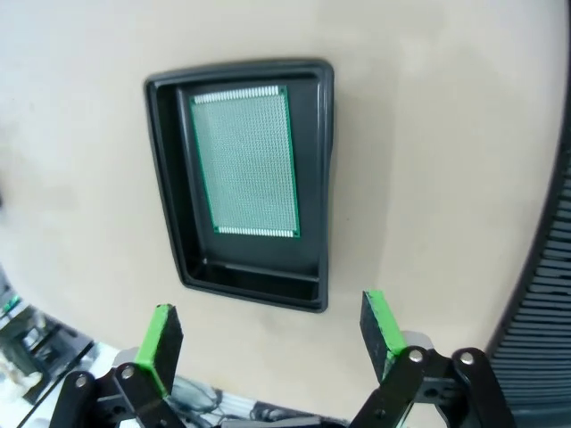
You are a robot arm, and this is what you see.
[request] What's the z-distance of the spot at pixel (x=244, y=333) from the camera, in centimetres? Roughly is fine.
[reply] 34
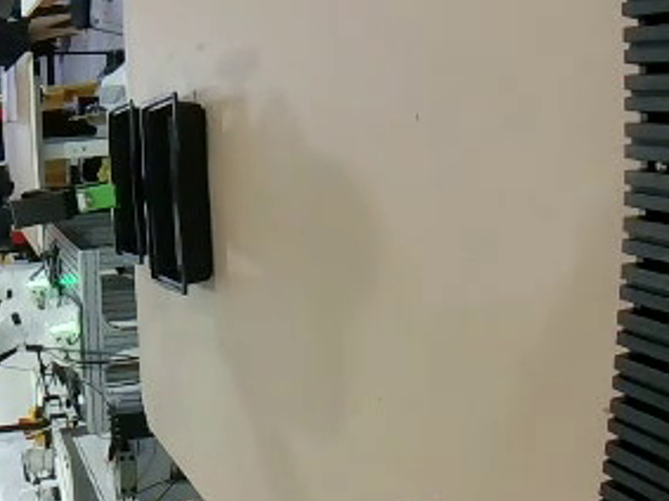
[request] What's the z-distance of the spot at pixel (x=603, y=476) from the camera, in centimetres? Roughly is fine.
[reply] 32
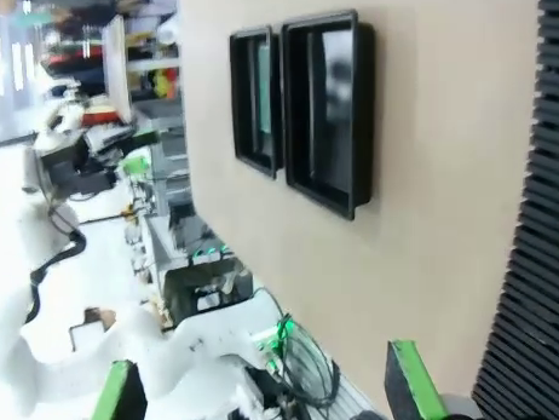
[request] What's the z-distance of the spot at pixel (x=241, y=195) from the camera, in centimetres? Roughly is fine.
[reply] 75
